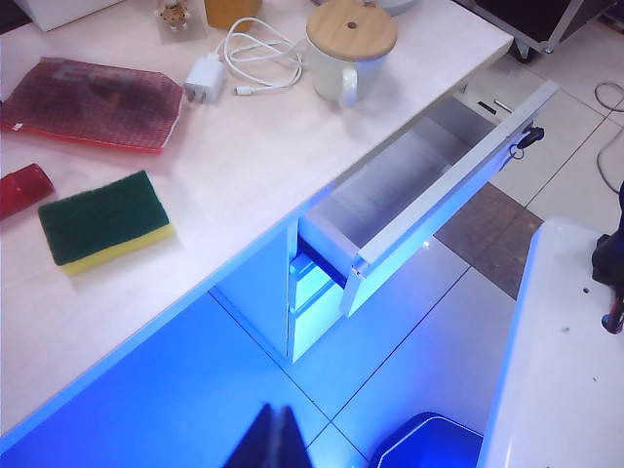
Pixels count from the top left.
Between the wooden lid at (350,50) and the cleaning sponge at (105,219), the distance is 307 millimetres.
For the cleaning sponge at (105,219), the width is 69 millimetres.
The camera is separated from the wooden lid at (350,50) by 485 millimetres.
